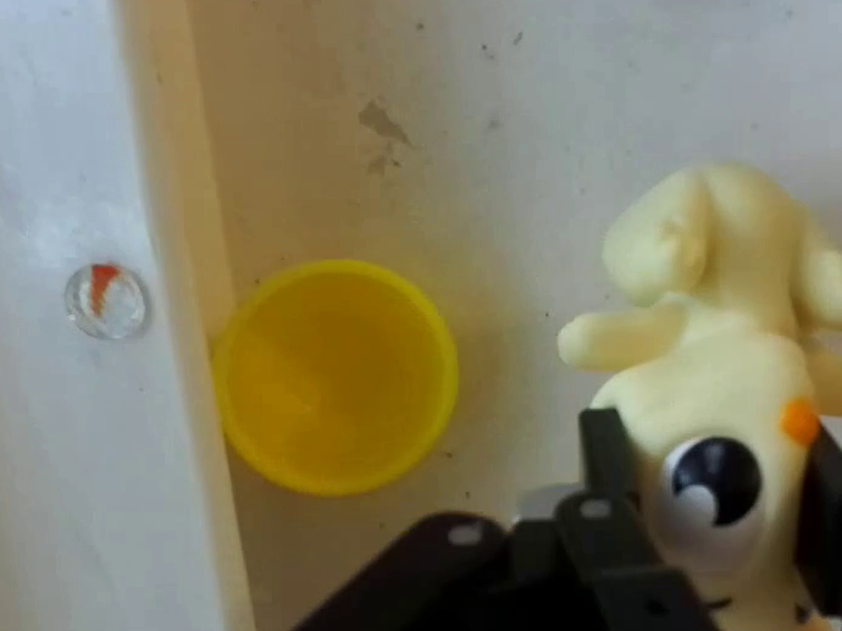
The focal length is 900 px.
Scrolling through this picture from its lower end, which of the toy or the black-and-white eye do you come across first?
Answer:
The black-and-white eye.
To move the black-and-white eye away from the middle of the image, do I slide it right or left?
Answer:
Right.
Turning the picture 90 degrees anticlockwise into portrait, which half would hold the toy, the top or bottom?
Answer:
Top.
Does the right half of the photo contain more or less of the black-and-white eye than the left half?
Answer:
More.
Moving the toy away from the photo's centre by pushing: which side is the pusher on, left or right?
Answer:
Left.
